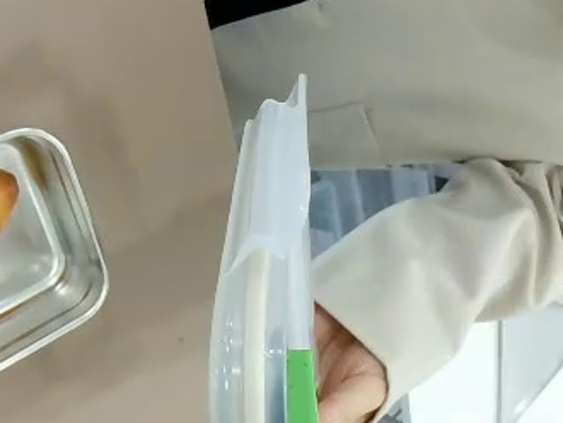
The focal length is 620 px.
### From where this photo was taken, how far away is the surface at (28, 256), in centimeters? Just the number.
39.5

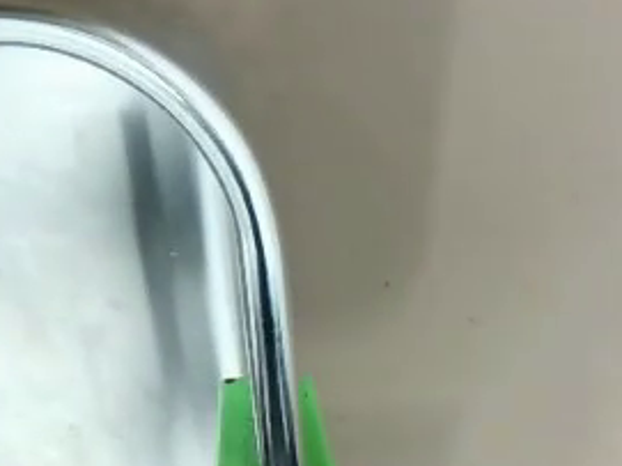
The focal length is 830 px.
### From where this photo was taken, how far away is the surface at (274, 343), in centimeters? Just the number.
12.1

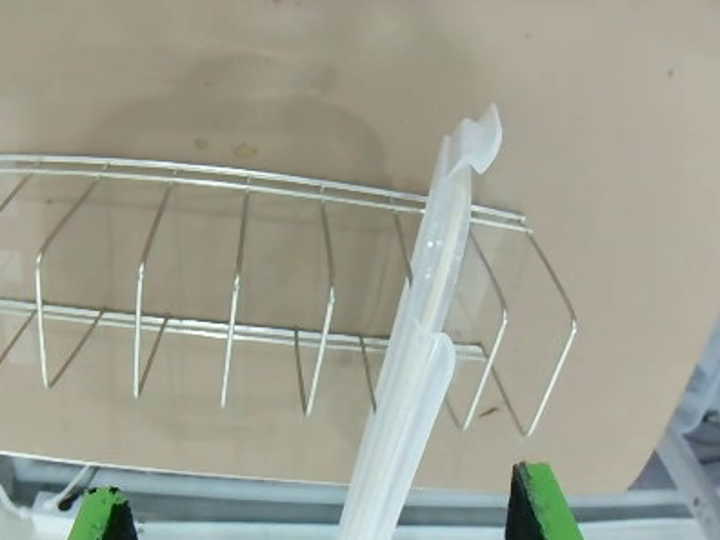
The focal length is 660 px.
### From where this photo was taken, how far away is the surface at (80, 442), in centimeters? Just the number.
39.8

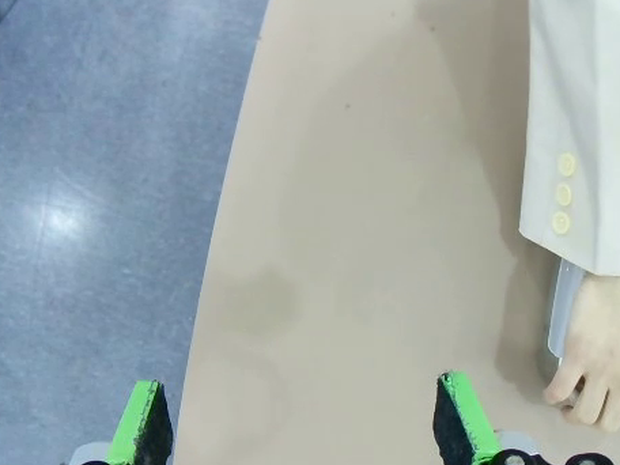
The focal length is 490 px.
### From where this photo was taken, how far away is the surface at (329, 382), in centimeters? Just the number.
35.8

